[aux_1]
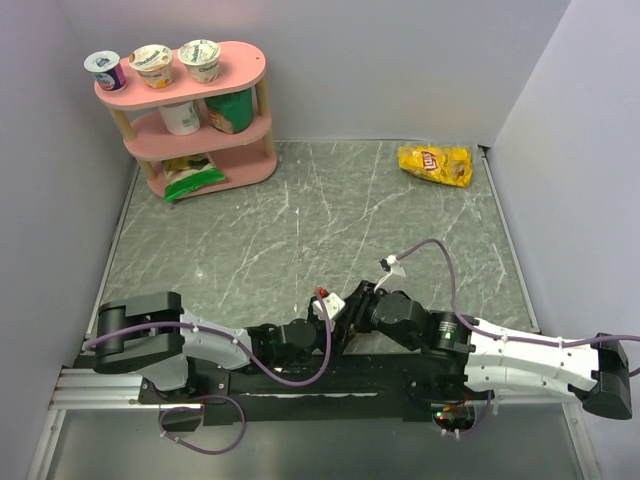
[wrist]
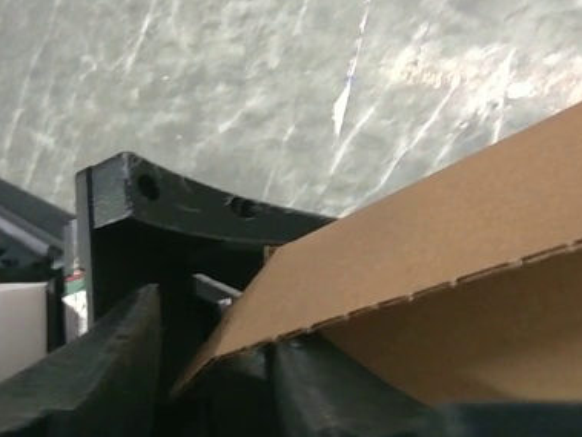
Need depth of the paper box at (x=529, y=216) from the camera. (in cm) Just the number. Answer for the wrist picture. 10.5
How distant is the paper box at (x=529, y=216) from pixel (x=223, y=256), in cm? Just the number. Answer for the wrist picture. 9.8
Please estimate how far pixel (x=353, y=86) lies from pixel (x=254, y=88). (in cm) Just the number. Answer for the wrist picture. 6.9
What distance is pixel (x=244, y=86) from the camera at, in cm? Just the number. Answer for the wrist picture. 35.3
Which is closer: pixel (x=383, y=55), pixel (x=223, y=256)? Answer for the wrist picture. pixel (x=223, y=256)
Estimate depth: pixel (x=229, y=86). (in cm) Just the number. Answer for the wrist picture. 36.1
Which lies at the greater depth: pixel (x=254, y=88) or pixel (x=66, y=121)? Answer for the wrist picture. pixel (x=66, y=121)
